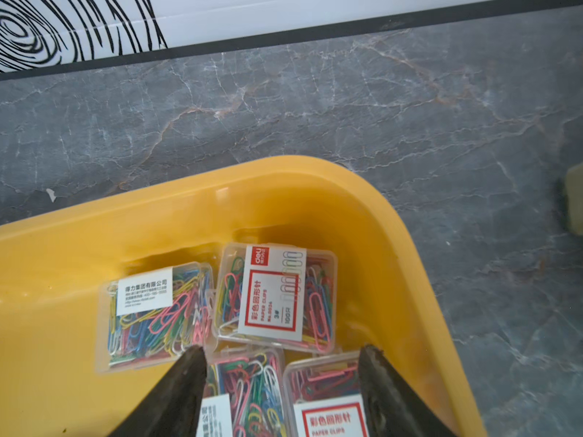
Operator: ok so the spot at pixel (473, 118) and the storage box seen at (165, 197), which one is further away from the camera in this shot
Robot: the spot at pixel (473, 118)
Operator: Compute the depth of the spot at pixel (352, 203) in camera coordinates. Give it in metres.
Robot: 0.106 metres
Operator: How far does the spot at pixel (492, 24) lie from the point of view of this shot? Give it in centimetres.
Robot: 20.1 centimetres
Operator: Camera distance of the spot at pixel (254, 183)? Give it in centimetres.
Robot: 11.2 centimetres
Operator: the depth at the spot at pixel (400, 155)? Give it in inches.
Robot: 7.1 inches
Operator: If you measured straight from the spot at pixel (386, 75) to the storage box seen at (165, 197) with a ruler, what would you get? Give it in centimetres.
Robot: 18.7 centimetres
